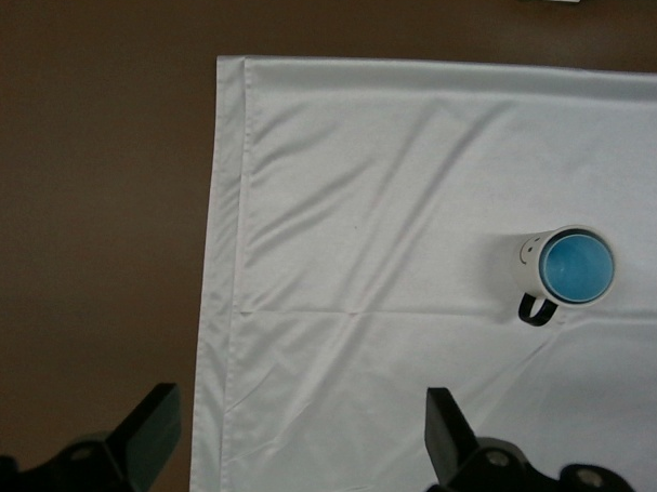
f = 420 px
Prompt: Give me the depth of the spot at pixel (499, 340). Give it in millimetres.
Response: 551 mm

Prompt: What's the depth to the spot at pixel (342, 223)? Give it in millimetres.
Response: 565 mm

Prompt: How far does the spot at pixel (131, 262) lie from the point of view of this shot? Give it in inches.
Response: 22.7 in

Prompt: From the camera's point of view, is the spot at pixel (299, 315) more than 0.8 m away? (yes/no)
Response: no

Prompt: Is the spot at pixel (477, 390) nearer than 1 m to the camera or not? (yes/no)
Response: yes

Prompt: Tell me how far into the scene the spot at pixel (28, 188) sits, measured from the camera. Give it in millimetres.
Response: 586 mm

